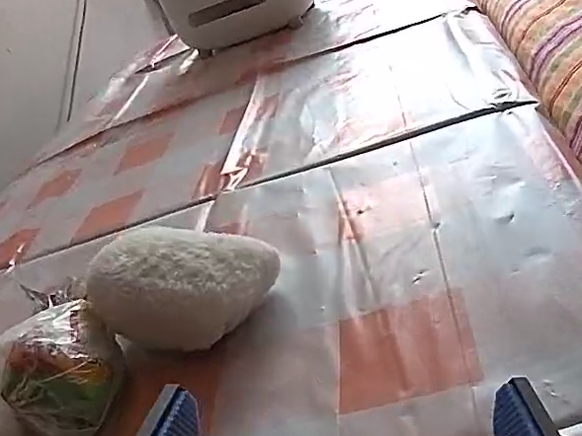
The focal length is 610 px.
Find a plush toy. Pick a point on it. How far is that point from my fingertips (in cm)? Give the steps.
Where the fingertips would meet: at (351, 405), depth ≈ 12.9 cm
Plush toy: at (167, 289), depth ≈ 26.3 cm
Ahead = object depth − fingertip depth = 26.3 − 12.9 = 13.4 cm
Right of the fingertips ≈ -8.1 cm
Down from the fingertips ≈ -1.4 cm
Total distance = √(ahead² + right² + down²) = √(13.4² + (-8.1)² + (-1.4)²) = 15.7 cm
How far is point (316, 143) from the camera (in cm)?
43.3
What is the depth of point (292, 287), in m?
0.304
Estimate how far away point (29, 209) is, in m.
0.558
